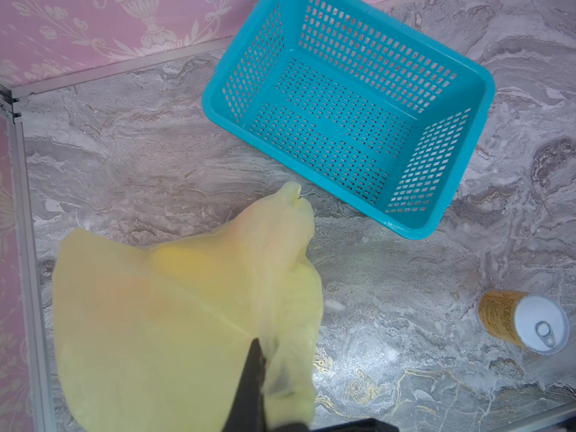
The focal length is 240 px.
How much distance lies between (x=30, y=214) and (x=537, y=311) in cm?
80.0

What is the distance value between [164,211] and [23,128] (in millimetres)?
296

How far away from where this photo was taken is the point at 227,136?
1.397 feet

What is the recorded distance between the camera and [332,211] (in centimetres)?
42.7

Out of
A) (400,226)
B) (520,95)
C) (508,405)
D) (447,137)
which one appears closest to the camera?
(400,226)

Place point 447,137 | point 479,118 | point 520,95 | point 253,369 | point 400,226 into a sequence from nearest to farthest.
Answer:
1. point 253,369
2. point 400,226
3. point 479,118
4. point 447,137
5. point 520,95

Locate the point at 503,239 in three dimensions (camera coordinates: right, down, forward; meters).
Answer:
(0.364, 0.038, 0.451)

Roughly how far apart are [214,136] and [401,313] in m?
0.422

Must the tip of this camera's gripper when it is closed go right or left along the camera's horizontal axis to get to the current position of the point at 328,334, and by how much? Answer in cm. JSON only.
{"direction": "right", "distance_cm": 7.3}

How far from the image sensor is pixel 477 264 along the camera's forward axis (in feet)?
1.445

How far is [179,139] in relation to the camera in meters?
0.416

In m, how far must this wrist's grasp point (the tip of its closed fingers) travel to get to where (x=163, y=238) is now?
0.358

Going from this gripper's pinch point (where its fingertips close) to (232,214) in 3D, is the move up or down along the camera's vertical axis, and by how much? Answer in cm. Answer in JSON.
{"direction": "up", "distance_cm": 5.3}

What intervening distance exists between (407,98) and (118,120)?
1.683 ft

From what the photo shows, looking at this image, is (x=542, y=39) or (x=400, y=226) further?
(x=542, y=39)

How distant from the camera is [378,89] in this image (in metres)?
0.450

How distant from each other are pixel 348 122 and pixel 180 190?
319 millimetres

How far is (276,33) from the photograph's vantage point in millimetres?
402

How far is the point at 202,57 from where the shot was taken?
0.441 metres

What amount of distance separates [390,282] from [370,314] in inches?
2.36

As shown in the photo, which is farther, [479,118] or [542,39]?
[542,39]

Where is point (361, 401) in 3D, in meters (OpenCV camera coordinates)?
(0.111, 0.268, 0.391)

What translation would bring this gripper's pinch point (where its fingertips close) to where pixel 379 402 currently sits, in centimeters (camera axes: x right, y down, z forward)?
(14.9, 22.0, 29.9)

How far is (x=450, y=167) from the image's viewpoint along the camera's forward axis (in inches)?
13.66

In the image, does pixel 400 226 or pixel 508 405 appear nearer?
pixel 400 226

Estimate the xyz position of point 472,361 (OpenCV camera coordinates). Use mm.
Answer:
(290, 216, 417)

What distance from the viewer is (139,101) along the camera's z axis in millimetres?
418
